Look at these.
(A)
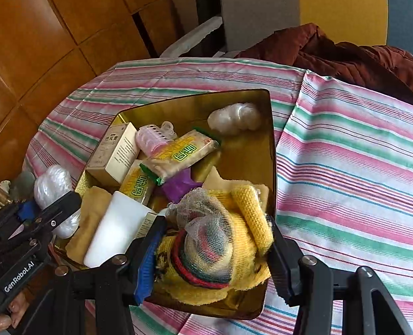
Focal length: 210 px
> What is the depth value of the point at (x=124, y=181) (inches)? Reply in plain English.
The depth is 11.1 inches.
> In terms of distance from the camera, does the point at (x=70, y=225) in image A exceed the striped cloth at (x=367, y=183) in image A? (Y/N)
N
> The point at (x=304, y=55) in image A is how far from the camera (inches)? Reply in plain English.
16.6 inches.
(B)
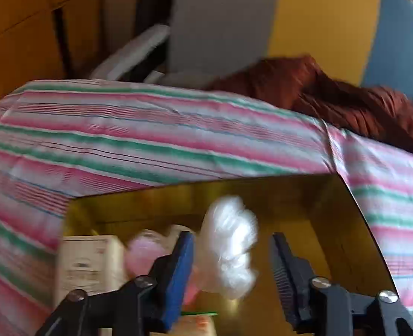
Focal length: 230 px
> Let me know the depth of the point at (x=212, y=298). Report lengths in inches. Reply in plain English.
Approximately 7.2 inches.
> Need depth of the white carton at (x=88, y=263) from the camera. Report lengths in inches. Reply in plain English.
Roughly 6.0 inches from the viewpoint.
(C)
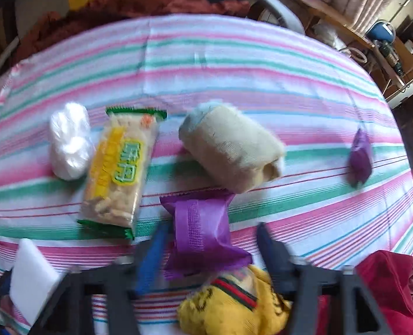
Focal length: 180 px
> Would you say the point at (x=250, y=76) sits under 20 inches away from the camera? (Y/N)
Y
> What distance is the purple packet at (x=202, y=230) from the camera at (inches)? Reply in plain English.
4.0 inches, roughly.
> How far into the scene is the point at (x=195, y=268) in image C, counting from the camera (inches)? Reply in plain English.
The depth is 3.9 inches.
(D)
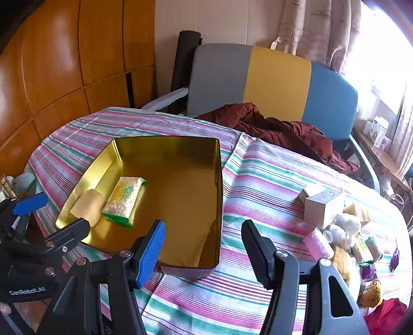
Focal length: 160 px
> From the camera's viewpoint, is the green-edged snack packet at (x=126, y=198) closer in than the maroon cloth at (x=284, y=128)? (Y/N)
Y
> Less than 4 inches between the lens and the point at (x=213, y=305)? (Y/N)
N
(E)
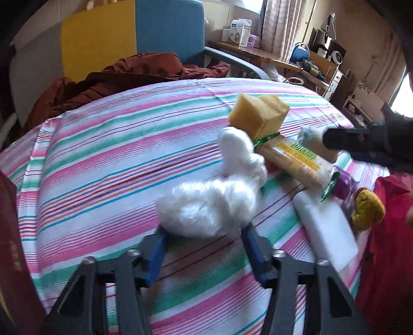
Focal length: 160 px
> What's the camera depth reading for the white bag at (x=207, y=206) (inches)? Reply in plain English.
About 4.0 inches from the camera.
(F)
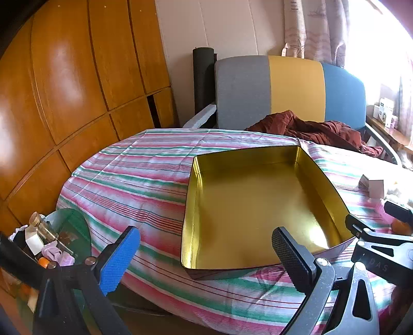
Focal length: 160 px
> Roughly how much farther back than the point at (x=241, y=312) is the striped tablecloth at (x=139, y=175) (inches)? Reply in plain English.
About 11.7 inches.
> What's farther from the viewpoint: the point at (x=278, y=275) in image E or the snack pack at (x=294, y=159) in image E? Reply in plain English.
I think the snack pack at (x=294, y=159) in image E.
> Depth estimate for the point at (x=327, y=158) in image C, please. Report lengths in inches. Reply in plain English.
About 6.8 inches from the camera.
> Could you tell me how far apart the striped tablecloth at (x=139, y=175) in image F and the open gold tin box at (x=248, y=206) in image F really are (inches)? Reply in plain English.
Approximately 12.9 inches.
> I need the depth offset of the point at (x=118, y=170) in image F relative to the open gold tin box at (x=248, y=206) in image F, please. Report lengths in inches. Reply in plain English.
Looks like 8.0 inches.
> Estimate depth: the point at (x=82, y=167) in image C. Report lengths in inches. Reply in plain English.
Estimated at 4.9 inches.
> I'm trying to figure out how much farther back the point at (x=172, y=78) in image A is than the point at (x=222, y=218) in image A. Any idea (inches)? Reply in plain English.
That's about 15.2 inches.
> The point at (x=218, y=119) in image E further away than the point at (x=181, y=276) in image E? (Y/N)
Y
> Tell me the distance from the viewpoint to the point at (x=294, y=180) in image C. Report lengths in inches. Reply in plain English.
About 6.2 inches.
